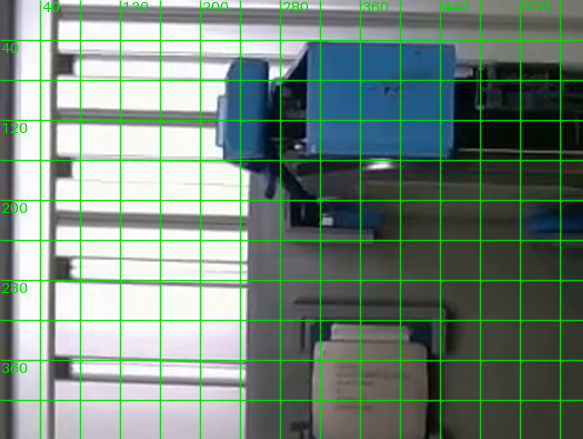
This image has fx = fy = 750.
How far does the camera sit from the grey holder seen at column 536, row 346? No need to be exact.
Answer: Approx. 278 mm
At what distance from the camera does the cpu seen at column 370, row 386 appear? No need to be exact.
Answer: Approx. 270 mm
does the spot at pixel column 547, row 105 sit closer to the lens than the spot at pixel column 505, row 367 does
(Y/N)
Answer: Y
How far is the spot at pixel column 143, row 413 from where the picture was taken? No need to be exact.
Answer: Approx. 299 mm
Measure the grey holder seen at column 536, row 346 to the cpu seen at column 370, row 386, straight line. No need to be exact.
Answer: Approx. 66 mm
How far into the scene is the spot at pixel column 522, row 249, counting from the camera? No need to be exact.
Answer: Approx. 279 mm
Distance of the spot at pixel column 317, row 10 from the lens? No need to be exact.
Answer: Approx. 292 mm
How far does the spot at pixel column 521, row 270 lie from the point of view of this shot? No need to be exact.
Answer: Approx. 279 mm
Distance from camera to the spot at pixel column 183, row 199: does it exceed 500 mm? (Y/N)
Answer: N
